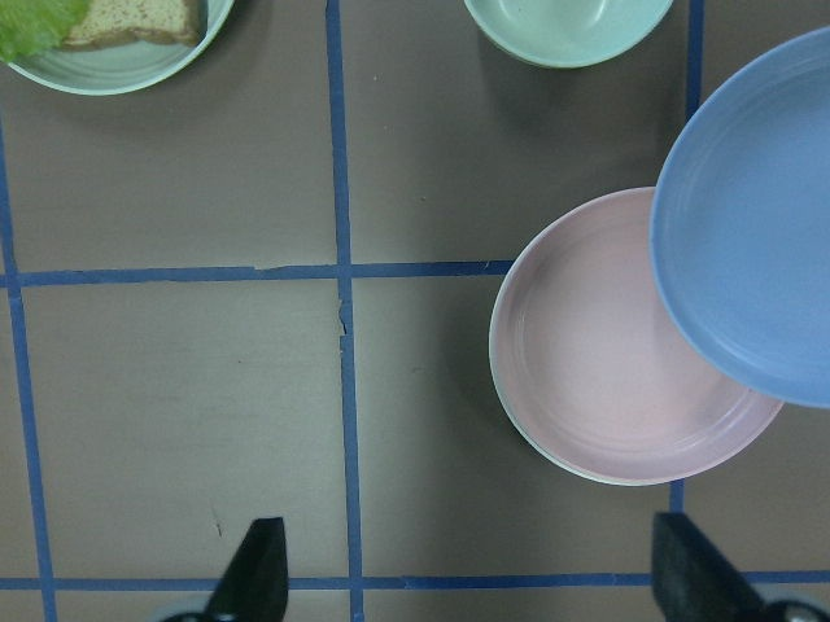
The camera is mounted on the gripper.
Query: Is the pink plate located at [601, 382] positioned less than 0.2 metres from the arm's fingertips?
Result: no
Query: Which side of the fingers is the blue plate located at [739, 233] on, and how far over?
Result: About 0.177 metres right.
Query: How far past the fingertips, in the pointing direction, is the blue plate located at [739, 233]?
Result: Looks like 0.201 metres.
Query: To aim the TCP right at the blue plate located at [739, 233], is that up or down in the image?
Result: Go up to aim at the blue plate located at [739, 233].
